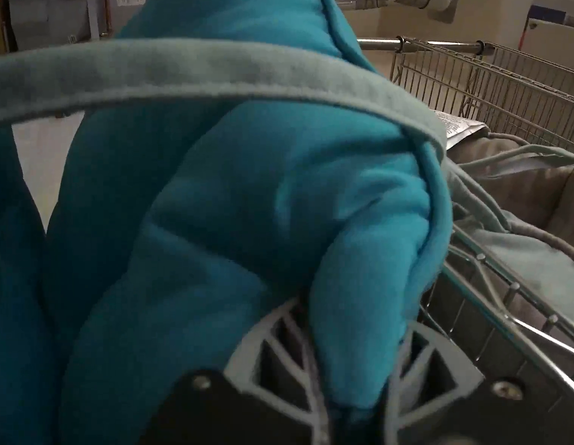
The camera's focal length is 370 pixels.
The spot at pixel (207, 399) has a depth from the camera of 75 mm.
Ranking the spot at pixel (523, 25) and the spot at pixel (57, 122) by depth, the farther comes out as the spot at pixel (57, 122).
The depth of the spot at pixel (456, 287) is 138 mm.
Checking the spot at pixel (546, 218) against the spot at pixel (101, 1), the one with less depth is the spot at pixel (546, 218).
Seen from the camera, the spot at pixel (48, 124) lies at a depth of 1583 mm.
